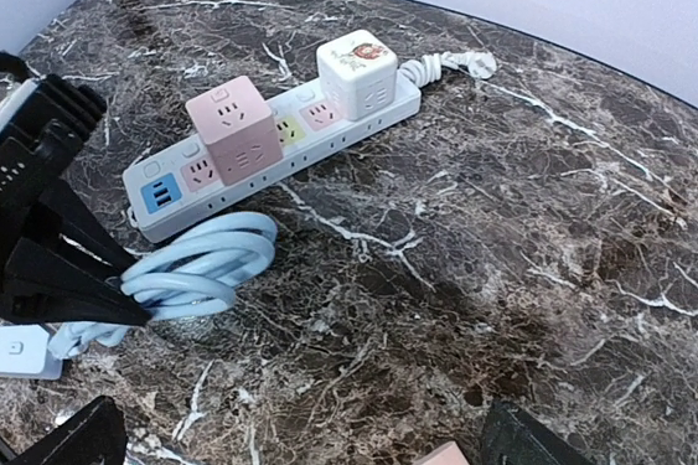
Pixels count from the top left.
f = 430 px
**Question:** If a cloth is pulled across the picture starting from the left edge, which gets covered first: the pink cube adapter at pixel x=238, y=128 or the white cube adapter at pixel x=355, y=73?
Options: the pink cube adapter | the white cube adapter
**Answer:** the pink cube adapter

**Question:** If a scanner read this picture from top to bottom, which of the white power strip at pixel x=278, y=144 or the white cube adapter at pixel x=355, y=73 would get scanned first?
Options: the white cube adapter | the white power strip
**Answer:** the white cube adapter

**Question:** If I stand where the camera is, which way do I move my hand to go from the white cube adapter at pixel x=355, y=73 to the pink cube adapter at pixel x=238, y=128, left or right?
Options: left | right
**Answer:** left

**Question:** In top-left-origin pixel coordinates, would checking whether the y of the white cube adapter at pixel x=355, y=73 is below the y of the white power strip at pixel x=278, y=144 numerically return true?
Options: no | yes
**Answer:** yes

